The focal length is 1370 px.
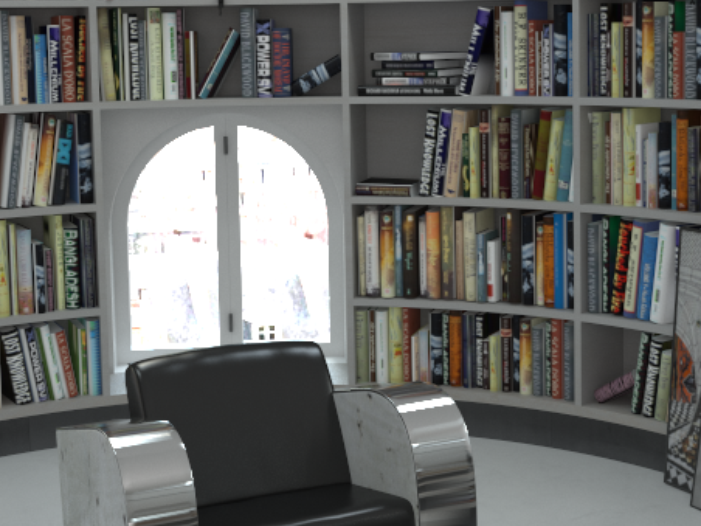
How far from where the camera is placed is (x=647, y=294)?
186 inches

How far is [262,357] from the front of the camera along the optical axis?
3612 millimetres

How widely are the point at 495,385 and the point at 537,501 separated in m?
0.76

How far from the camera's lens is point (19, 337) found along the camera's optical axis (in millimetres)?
5179

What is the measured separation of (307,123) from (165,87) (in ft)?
2.08

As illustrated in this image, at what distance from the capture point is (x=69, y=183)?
5.42m

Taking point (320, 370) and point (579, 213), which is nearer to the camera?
point (320, 370)

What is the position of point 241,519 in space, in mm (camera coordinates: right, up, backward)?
(-246, -577, -3185)

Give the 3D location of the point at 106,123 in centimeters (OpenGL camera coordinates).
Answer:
(-97, 56, -547)

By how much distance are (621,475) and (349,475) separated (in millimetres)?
1518

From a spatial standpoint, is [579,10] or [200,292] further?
[200,292]

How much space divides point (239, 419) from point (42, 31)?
2246 mm

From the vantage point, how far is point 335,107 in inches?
218

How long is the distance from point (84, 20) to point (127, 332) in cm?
135

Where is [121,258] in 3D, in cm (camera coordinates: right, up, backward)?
(-94, 2, -572)

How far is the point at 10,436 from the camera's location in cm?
516

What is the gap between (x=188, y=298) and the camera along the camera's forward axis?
1203 inches

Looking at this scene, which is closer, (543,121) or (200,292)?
(543,121)

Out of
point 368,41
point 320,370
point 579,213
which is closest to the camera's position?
point 320,370

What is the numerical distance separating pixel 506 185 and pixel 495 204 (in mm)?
83

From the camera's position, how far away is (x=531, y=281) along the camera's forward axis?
5042 millimetres

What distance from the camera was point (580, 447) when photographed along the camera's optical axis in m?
4.99

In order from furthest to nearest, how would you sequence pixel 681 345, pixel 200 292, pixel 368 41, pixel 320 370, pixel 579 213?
pixel 200 292, pixel 368 41, pixel 579 213, pixel 681 345, pixel 320 370
